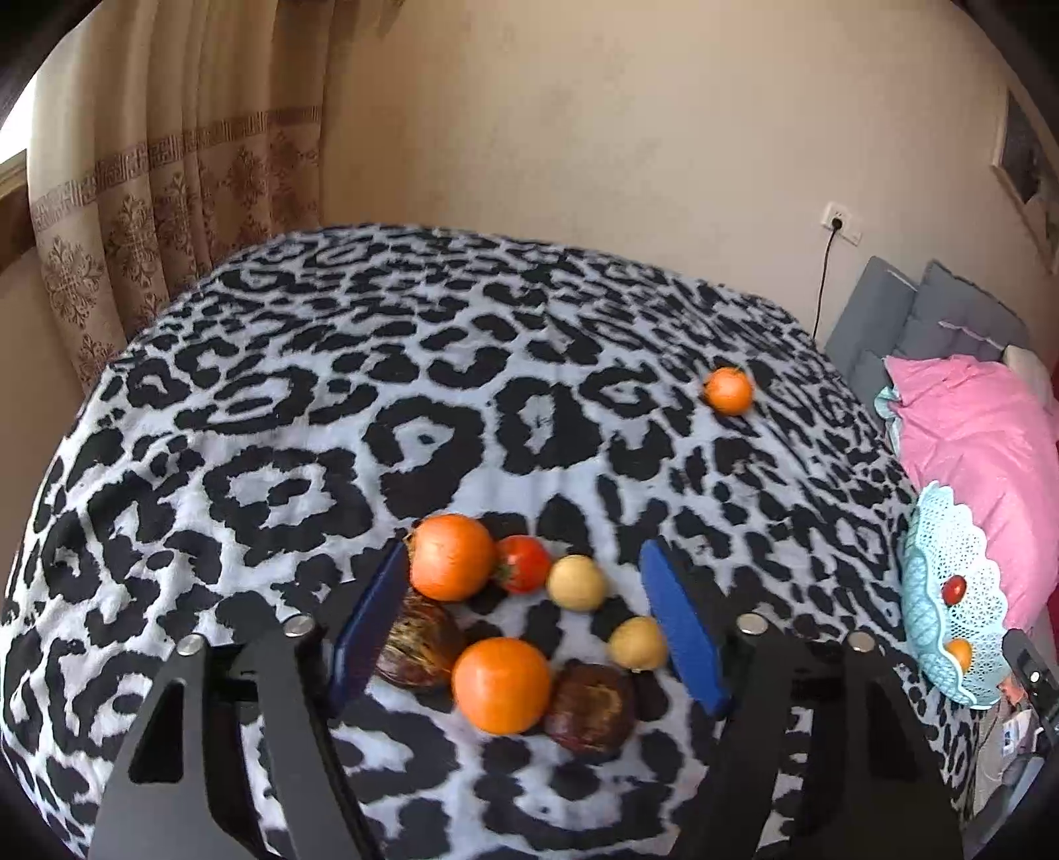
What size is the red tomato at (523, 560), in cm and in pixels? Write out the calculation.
Physical size ≈ 2.7 cm
Edges: (521, 594), (525, 535)
Size in pixels = √((525 − 521)² + (594 − 535)²) = 59 px
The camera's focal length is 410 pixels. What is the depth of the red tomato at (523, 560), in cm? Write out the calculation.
Distance = focal length × physical size / size in pixels = 410 × 2.7 / 59 = 18.8 cm
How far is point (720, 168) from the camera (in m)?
0.83
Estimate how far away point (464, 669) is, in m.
0.13
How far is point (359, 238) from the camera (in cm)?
38.3
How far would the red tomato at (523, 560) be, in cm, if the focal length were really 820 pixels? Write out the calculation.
Distance = focal length × physical size / size in pixels = 820 × 2.7 / 59 = 37.5 cm
